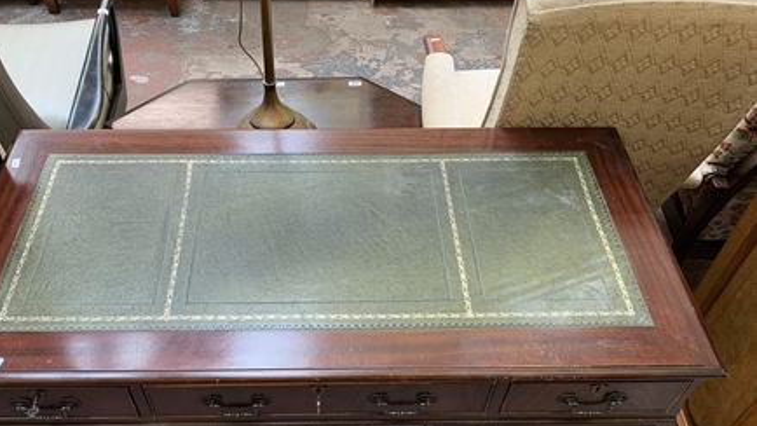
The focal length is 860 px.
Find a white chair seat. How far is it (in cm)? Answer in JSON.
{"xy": [46, 63], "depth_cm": 229.0}
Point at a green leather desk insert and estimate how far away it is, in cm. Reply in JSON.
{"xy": [318, 241], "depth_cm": 148.4}
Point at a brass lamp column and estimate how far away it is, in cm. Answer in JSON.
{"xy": [271, 96], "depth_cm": 207.6}
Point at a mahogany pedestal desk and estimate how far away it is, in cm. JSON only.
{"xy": [316, 318], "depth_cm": 138.3}
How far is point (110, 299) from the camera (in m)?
1.406
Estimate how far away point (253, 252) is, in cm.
146.4
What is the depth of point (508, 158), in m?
1.595
